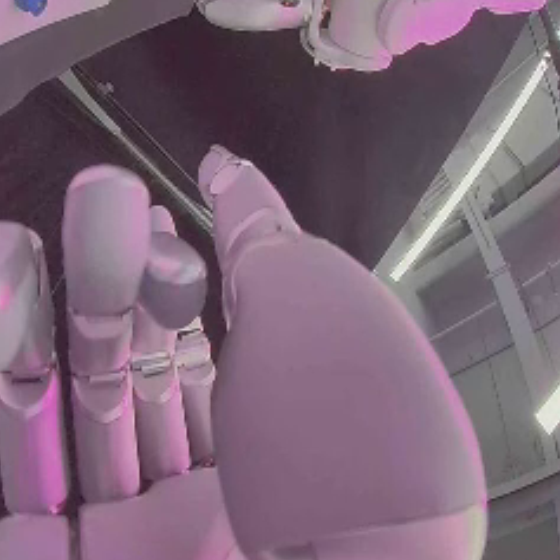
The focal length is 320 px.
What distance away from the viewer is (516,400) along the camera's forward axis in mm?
2076

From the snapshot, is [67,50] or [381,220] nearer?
[67,50]

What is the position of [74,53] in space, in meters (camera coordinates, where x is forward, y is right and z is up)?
(0.311, -0.256, 0.234)

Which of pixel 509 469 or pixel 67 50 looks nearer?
pixel 67 50

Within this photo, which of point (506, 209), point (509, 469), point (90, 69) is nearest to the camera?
point (90, 69)

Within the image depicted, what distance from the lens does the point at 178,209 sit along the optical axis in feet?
2.87

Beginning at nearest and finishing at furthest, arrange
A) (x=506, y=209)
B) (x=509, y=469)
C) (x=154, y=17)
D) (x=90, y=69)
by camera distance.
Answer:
(x=154, y=17) → (x=90, y=69) → (x=509, y=469) → (x=506, y=209)

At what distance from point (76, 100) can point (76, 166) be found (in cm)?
16.6

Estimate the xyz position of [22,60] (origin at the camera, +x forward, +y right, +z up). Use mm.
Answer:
(215, -245, 174)

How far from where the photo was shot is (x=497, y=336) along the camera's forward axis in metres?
2.43

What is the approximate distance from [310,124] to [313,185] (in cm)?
21.2

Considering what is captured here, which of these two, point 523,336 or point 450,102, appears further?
point 523,336

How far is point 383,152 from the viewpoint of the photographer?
1.33 meters

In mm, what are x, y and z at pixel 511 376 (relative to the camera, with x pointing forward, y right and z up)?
(2210, 1909, -628)

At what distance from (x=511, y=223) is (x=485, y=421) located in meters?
1.59

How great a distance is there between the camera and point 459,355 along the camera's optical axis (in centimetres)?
259.9

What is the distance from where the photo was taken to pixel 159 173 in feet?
2.78

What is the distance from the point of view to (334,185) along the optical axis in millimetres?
1355

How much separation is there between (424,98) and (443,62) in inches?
6.39

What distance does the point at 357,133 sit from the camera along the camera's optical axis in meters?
1.27

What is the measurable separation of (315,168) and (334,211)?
0.19 meters

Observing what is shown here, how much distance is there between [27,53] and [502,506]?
7.538ft

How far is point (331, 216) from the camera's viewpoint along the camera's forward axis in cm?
142.2
